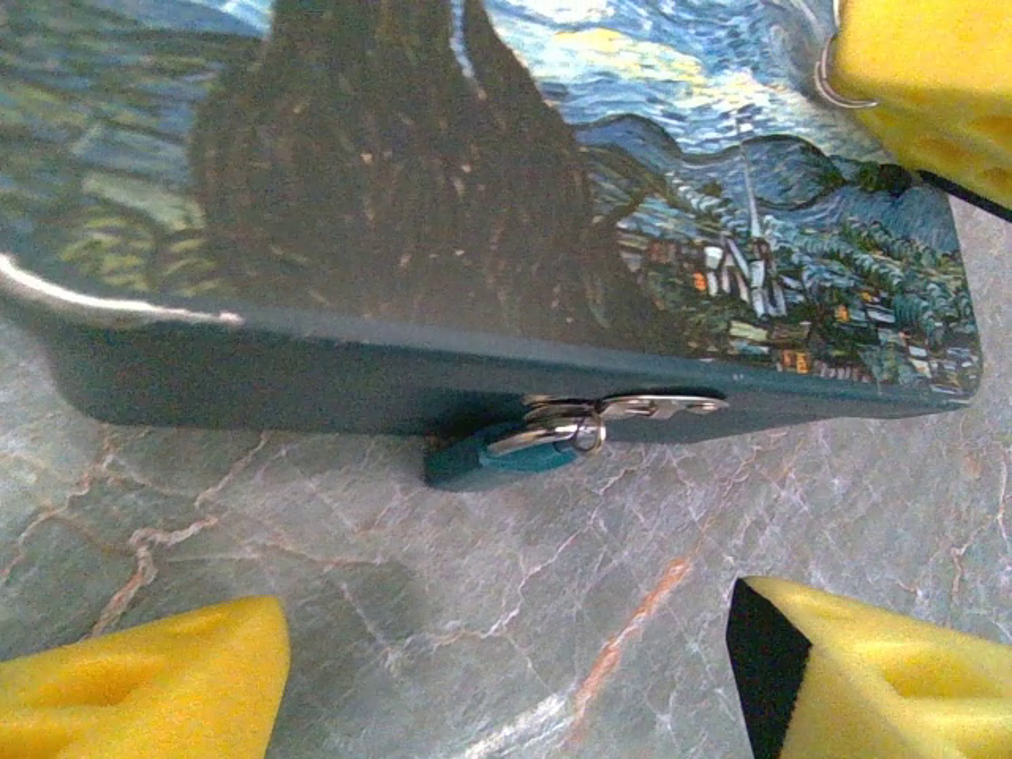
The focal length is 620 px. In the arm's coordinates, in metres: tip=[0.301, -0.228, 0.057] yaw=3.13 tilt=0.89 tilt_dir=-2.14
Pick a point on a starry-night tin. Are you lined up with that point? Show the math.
Starry-night tin: pixel (411, 174)
Spot straight below the gripper: (389, 595)
Offset right in the picture ≈ -0.030 m (as if seen from straight overhead; perspective puts the point's pixel right of the landing spot)
Offset up in the picture ≈ 0.049 m
Picture right, in the arm's axes = (cos(yaw), sin(yaw)) = (cos(3.13), sin(3.13)) = (-1.000, 0.012)
Picture up, in the arm's axes = (-sin(yaw), cos(yaw)) = (-0.012, -1.000)
Move = offset right * picture right + offset up * picture up = -0.030 * (-1.000, 0.012) + 0.049 * (-0.012, -1.000) = (0.029, -0.049) m
Goal = tip + move = (0.301, -0.228) + (0.029, -0.049) = (0.330, -0.277) m
Length of the move = sqrt(0.029^2 + (-0.049)^2) = 0.057 m
Lined up (within 0.02 m)? 0.057 >= 0.02, so no
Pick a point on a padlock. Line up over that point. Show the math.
Padlock: pixel (509, 453)
Spot straight below the gripper: (389, 595)
Offset right in the picture ≈ 0.009 m
Offset up in the picture ≈ 0.026 m
Picture right, in the arm's axes = (cos(yaw), sin(yaw)) = (cos(3.13), sin(3.13)) = (-1.000, 0.012)
Picture up, in the arm's axes = (-sin(yaw), cos(yaw)) = (-0.012, -1.000)
Move = offset right * picture right + offset up * picture up = 0.009 * (-1.000, 0.012) + 0.026 * (-0.012, -1.000) = (-0.009, -0.026) m
Goal = tip + move = (0.301, -0.228) + (-0.009, -0.026) = (0.292, -0.254) m
Length of the move = sqrt((-0.009)^2 + (-0.026)^2) = 0.028 m
Lined up before moving (within 0.02 m)? 0.028 >= 0.02, so no
